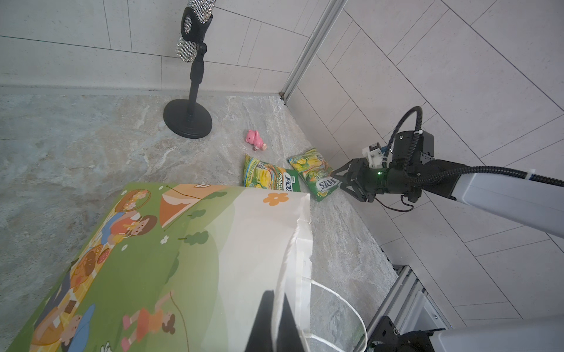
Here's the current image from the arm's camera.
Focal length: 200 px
Operator: Of left or right, which half of the picture contains the part of the microphone stand at (186, 116)?
Robot: left
Operator: From the camera's own point of view, is the microphone stand at (186, 116) toward its right or left?
Robot: left
